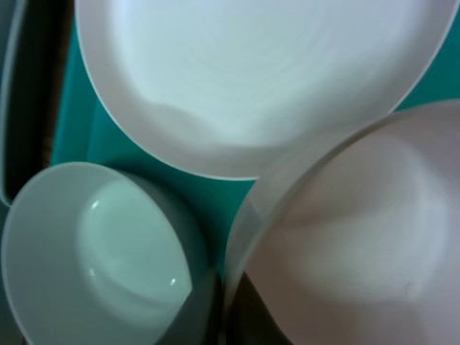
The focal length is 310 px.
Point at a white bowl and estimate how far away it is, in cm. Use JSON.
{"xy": [227, 77], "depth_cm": 17.0}
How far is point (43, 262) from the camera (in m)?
0.192
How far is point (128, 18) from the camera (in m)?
0.184
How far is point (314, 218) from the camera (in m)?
0.124
